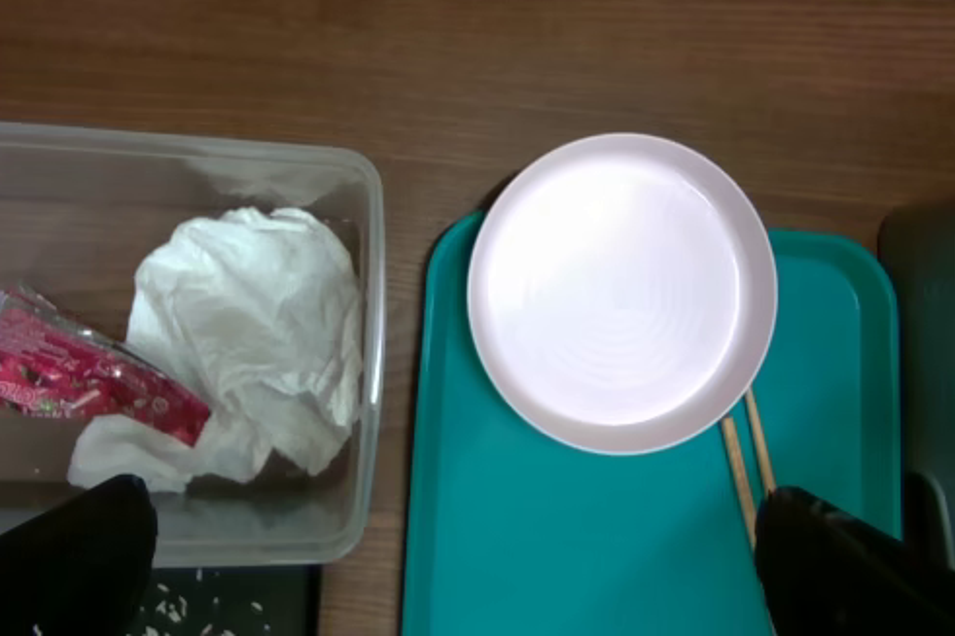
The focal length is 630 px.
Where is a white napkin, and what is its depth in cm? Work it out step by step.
Pixel: (247, 304)
Opposite edges: (214, 220), (214, 473)
Size in pixels = 473 - 220 = 253 px
Actual size ≈ 13.9 cm
Depth = focal length · actual size / size in pixels = 630 · 13.9 / 253 = 34.6 cm
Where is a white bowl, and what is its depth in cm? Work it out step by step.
Pixel: (623, 273)
Opposite edges: (622, 135), (622, 454)
Size in pixels = 454 - 135 = 319 px
Actual size ≈ 18.9 cm
Depth = focal length · actual size / size in pixels = 630 · 18.9 / 319 = 37.3 cm
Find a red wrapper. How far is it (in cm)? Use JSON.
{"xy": [43, 366], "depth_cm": 32.6}
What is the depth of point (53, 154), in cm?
29.0
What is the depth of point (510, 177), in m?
0.405
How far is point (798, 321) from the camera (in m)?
0.414
